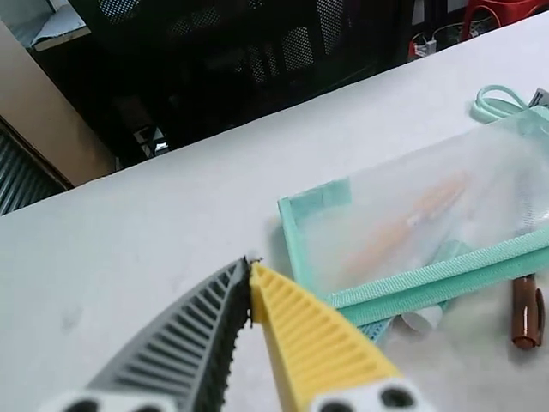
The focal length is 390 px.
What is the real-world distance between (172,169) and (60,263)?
0.145 m

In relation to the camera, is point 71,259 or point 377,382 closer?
point 377,382

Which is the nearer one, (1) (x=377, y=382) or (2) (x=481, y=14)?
(1) (x=377, y=382)

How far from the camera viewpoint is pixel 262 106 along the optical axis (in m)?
0.630

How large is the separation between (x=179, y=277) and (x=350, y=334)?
0.758ft

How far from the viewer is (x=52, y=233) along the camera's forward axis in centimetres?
39.6

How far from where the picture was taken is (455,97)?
1.300 ft

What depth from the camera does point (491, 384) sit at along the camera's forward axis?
0.194 metres

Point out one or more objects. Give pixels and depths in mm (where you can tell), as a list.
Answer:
- reddish-brown pen [527, 310]: 206 mm
- orange pencil [412, 215]: 293 mm
- green zip cord [502, 99]
- translucent pouch [430, 215]: 288 mm

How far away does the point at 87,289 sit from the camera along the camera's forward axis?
1.061ft

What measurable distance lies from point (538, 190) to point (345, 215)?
0.139 m

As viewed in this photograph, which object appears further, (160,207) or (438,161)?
(160,207)

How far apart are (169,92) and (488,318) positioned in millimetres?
505

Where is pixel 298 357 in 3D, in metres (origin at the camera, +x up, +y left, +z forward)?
(-0.036, -0.006, 0.092)

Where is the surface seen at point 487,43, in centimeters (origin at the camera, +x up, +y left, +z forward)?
(19.4, -25.4, 46.3)

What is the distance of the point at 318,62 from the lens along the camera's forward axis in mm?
617

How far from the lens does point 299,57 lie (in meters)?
0.597

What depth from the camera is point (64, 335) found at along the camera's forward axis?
29.3 centimetres
